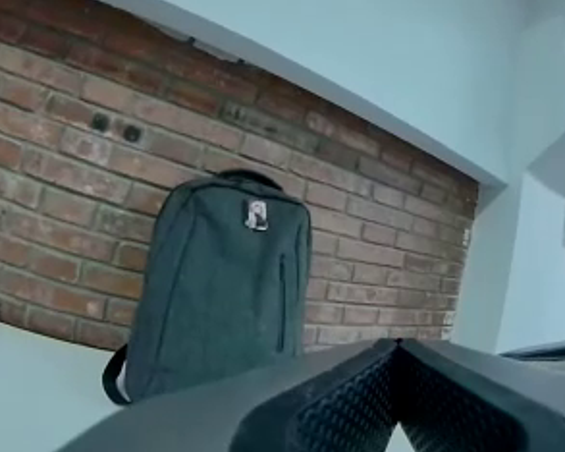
What distance is the spot at (375, 217) from the camera at? 78.4 cm
Say which is more distant from the camera: the spot at (265, 337) or the spot at (537, 107). The spot at (537, 107)
What's the length of the vector from the spot at (481, 31) to the spot at (382, 350)? 112.6 cm
Estimate depth: the spot at (481, 31). 71.0 cm
Figure out the depth difference between the spot at (469, 288) and the closer spot at (315, 99) 16.5 cm
